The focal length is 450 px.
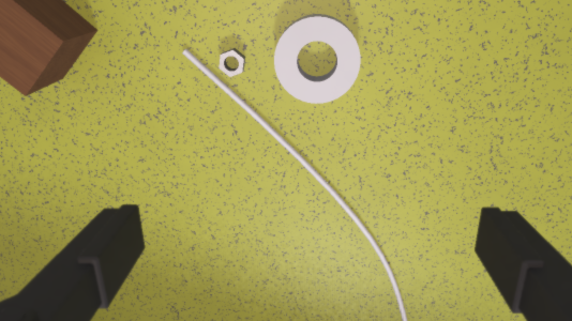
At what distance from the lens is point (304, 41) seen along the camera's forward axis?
0.350 metres

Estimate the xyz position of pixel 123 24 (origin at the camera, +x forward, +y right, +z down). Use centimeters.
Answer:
(37.3, -13.1, -11.1)

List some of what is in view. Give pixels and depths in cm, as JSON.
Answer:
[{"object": "nut", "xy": [226, 67], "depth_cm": 37.4}, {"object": "cube", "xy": [26, 34], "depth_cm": 32.6}]

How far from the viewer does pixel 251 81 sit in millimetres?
385

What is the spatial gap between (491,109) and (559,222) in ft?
0.452

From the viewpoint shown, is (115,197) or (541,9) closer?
(541,9)

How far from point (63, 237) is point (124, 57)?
8.01 inches

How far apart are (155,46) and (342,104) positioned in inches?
6.40

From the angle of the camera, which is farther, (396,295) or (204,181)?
(396,295)

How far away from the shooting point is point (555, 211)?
0.415 m

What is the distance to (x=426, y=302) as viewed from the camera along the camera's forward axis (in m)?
0.468

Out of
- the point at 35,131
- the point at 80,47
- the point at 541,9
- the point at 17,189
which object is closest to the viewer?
the point at 541,9

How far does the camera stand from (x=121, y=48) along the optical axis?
0.382 meters

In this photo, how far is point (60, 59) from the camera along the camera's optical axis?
13.79 inches

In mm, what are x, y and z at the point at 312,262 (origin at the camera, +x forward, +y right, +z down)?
(457, 27, 104)

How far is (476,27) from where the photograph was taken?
355 millimetres

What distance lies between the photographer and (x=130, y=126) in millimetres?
410

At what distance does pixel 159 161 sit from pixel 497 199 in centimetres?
31.6
